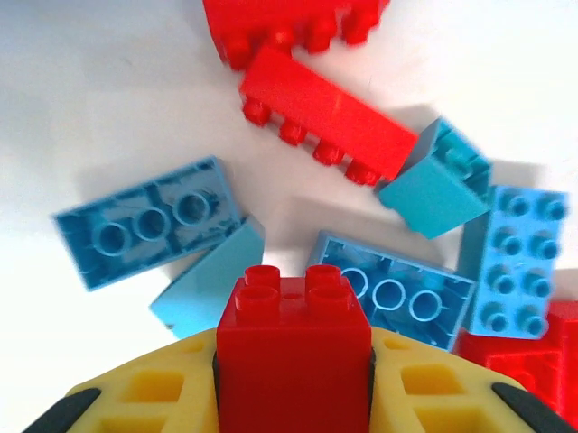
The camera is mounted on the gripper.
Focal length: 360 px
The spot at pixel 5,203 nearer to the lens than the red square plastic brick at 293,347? nope
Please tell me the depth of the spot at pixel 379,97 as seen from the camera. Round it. approx. 6 in
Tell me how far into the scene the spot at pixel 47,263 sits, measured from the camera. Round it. approx. 6 in
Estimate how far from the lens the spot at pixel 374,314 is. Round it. approx. 6 in
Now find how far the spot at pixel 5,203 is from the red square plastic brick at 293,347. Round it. approx. 6 in
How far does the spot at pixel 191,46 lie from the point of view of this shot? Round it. approx. 6 in
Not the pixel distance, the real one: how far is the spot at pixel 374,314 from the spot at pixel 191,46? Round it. approx. 5 in
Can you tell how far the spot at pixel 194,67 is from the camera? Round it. approx. 6 in
